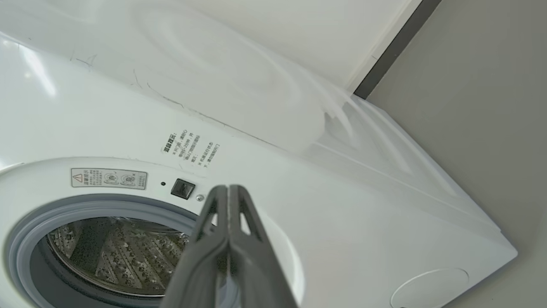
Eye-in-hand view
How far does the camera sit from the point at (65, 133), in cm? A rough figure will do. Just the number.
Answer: 27
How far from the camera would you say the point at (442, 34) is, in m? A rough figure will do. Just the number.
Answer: 0.83
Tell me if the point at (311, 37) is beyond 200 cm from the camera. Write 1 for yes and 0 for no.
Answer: 0
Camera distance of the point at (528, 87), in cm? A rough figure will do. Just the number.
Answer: 59
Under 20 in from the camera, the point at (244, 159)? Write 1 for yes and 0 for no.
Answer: 1
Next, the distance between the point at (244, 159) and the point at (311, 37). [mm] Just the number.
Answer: 659
